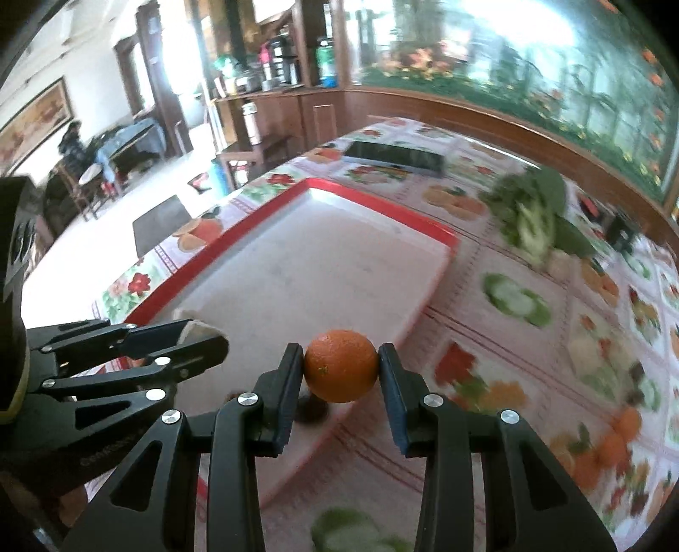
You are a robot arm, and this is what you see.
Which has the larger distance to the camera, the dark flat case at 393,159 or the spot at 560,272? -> dark flat case at 393,159
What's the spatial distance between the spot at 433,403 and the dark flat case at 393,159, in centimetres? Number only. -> 38.7
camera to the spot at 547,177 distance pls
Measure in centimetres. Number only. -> 25.5
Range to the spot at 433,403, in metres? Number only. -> 0.074
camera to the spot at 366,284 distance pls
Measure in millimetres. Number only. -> 234
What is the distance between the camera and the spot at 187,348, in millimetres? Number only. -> 116
